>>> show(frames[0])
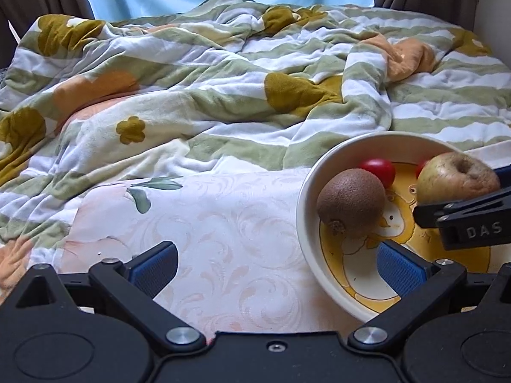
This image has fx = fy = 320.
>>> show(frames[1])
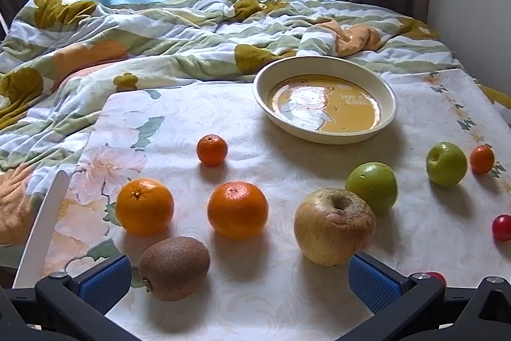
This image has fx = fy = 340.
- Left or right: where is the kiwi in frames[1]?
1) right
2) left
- 2
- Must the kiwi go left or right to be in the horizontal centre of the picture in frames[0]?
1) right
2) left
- 2
